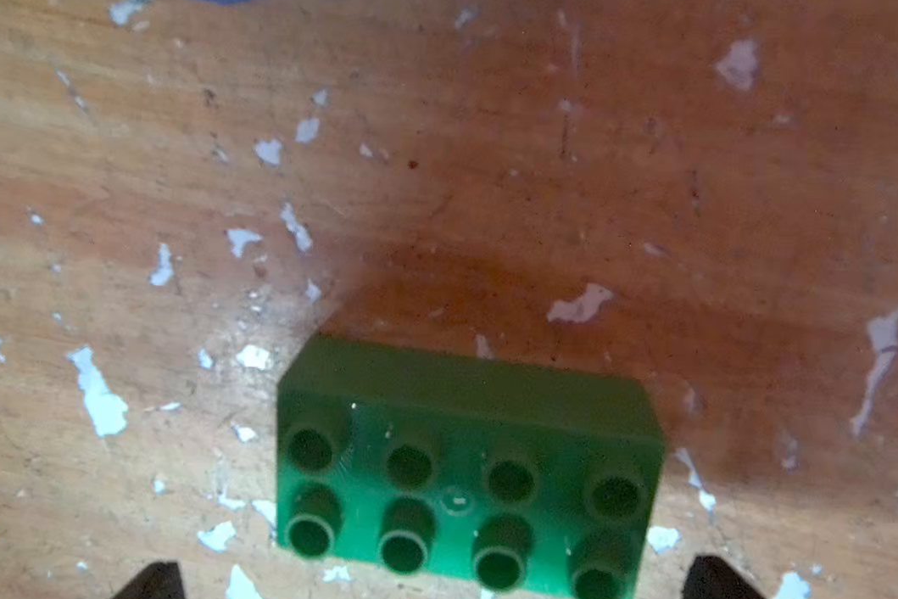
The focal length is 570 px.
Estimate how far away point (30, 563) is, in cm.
14.1
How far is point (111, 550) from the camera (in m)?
0.136
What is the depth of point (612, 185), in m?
0.099
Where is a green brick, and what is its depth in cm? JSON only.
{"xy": [463, 467], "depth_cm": 9.3}
